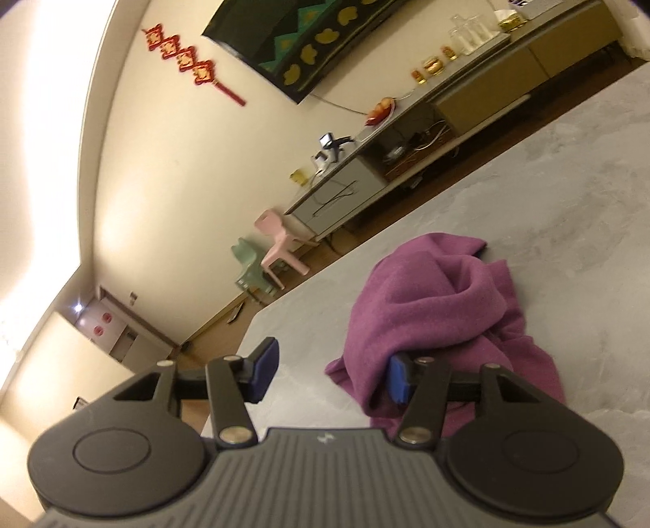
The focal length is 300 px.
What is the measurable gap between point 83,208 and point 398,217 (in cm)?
346.2

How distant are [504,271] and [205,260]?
3.10 meters

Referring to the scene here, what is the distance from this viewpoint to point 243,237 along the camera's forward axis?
2.62m

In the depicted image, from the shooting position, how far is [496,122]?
4.336 ft

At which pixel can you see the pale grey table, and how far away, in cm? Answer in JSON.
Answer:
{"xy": [548, 175], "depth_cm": 30.3}

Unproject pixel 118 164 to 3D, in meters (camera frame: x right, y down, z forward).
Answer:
(-2.045, -1.140, 2.277)

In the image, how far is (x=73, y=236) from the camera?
2.79 m

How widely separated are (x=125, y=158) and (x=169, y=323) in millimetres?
3003

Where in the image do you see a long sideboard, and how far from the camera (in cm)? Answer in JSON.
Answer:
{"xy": [466, 94], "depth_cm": 104.4}

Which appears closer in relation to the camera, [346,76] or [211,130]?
[346,76]

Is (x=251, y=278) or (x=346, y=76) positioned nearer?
(x=346, y=76)

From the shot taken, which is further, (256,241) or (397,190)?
(256,241)

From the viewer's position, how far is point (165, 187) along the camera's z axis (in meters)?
2.39

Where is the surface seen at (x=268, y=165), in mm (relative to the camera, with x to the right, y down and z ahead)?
(-427, -821, 2023)

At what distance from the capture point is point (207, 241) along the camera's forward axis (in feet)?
9.07

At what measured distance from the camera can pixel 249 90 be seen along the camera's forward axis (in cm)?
161.7

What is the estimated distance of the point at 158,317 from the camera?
4.50 m

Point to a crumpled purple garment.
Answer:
[438, 308]

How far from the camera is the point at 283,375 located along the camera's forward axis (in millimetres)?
543

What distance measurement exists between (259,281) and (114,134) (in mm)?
1998
